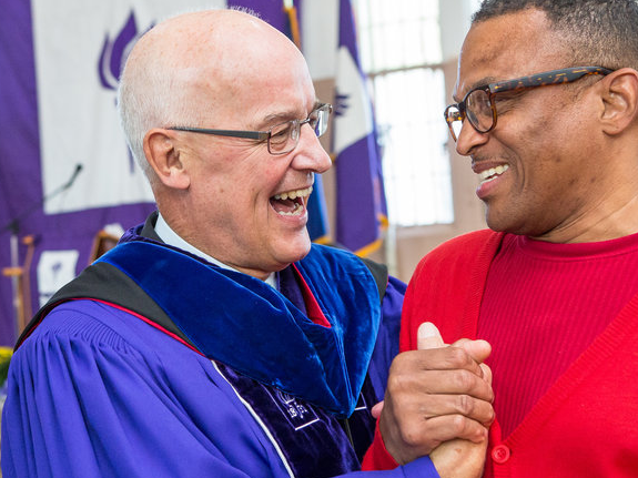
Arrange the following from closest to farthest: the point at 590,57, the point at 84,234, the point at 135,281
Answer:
the point at 590,57
the point at 135,281
the point at 84,234

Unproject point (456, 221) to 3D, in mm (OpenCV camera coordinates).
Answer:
(1213, -157, 9136)

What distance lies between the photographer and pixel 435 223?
930 centimetres

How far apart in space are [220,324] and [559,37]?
71cm

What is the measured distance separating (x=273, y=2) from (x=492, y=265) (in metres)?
7.32

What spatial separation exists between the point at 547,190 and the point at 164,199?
0.71 m

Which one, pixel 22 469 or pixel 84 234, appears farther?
pixel 84 234

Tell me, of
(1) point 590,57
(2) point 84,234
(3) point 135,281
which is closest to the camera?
(1) point 590,57

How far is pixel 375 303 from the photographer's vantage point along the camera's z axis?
2075 mm

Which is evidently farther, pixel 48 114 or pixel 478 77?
pixel 48 114

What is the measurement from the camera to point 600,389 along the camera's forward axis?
135cm

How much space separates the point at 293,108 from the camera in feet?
5.74

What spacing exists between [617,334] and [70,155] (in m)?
8.67

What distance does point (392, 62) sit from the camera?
31.4ft

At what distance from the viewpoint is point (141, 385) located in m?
1.53

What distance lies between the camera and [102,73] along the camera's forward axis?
31.2 ft

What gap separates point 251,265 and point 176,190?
0.19 m

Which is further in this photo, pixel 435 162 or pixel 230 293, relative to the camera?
pixel 435 162

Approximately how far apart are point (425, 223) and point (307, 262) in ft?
24.2

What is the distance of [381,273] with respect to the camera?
223 centimetres

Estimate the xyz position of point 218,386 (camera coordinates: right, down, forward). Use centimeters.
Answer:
(-16, 24, 165)

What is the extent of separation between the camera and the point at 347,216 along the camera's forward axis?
781 centimetres

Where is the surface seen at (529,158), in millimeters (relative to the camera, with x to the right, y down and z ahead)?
(297, -114, 1465)
